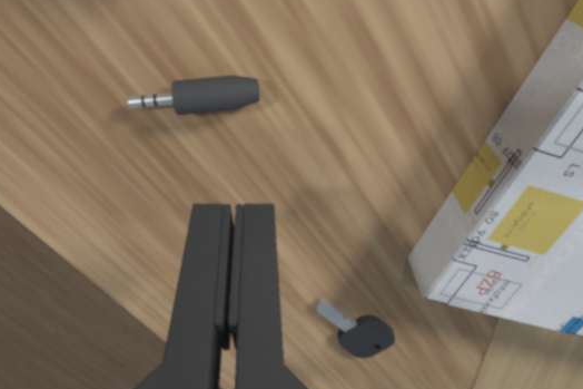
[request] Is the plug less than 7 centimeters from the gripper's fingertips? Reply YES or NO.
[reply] YES
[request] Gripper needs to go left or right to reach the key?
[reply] Right
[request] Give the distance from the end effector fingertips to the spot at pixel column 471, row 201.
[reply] 7.6 centimeters
